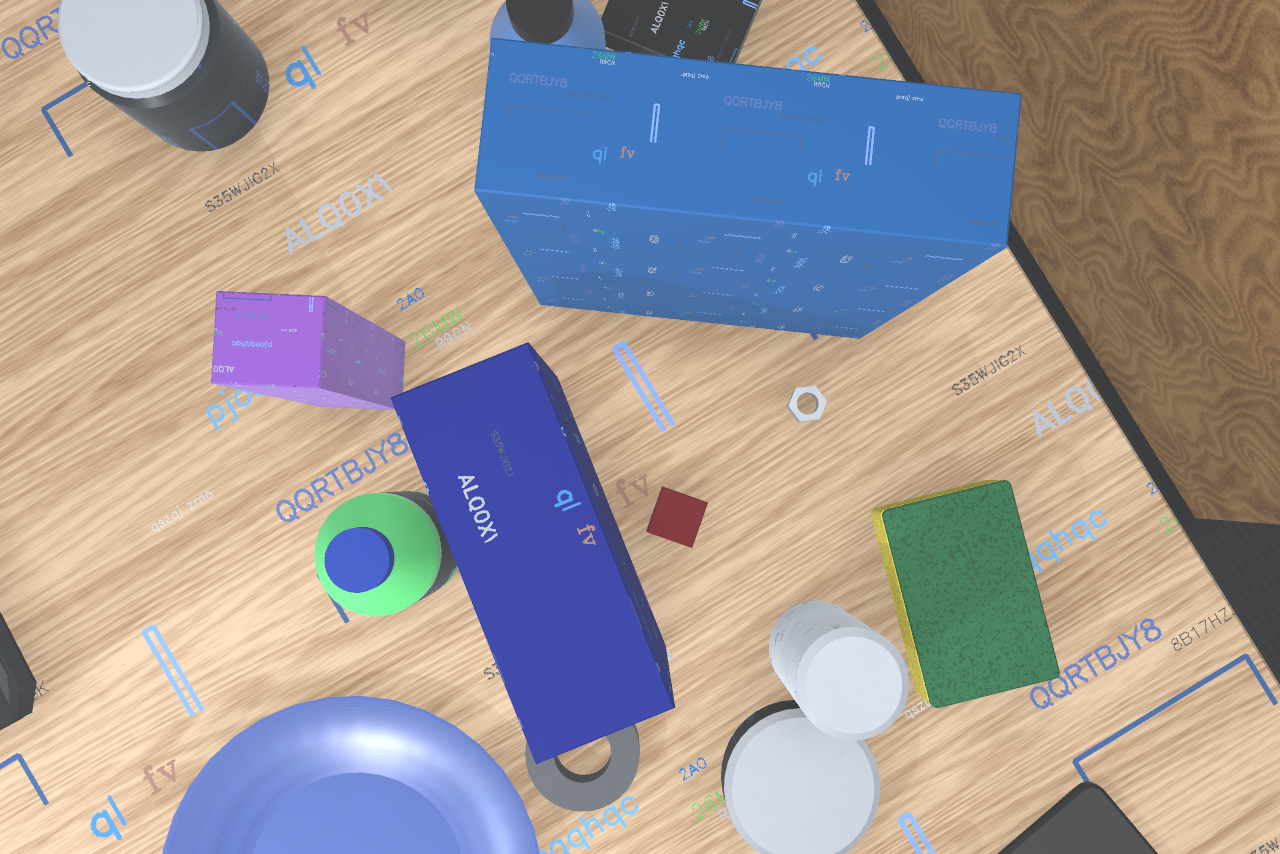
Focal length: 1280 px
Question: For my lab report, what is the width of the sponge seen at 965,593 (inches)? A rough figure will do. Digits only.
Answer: 3

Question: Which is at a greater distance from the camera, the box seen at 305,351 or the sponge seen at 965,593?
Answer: sponge

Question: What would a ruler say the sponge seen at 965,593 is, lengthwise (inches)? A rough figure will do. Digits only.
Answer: 4

